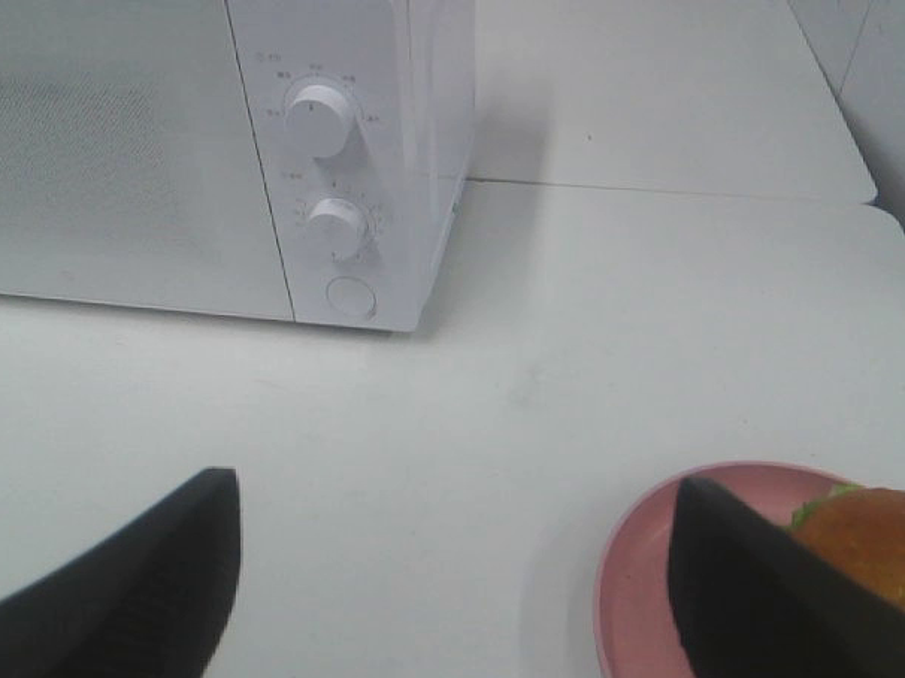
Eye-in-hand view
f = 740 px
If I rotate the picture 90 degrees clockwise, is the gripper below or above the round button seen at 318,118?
below
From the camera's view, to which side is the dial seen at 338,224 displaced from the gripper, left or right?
left
